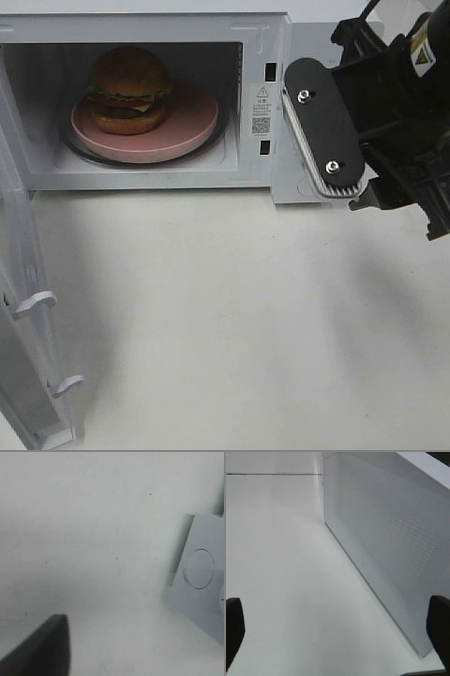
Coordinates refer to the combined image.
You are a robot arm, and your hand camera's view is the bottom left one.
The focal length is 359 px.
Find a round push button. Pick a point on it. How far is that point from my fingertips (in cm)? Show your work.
Where the fingertips would meet: at (145, 636), depth ≈ 12.0 cm
Round push button: at (199, 568), depth ≈ 31.9 cm
Forward = object depth - fingertip depth = 31.9 - 12.0 = 19.9 cm
Right of the fingertips ≈ 4.8 cm
Down from the fingertips ≈ -0.9 cm
Total distance = √(forward² + right² + down²) = √(19.9² + 4.8² + (-0.9)²) = 20.5 cm
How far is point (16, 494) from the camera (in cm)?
26.6
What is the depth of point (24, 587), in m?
0.291
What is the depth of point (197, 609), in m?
0.314
